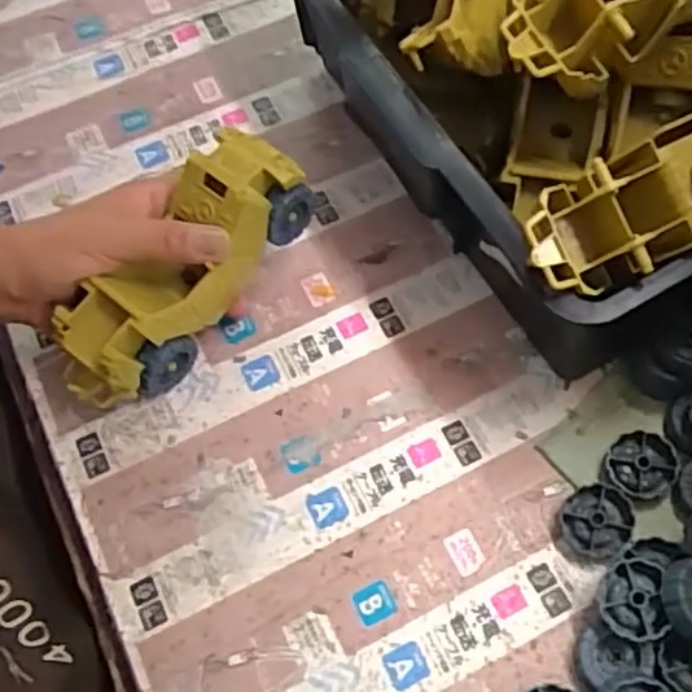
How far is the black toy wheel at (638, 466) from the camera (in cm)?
43.5
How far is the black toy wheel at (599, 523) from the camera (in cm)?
42.3
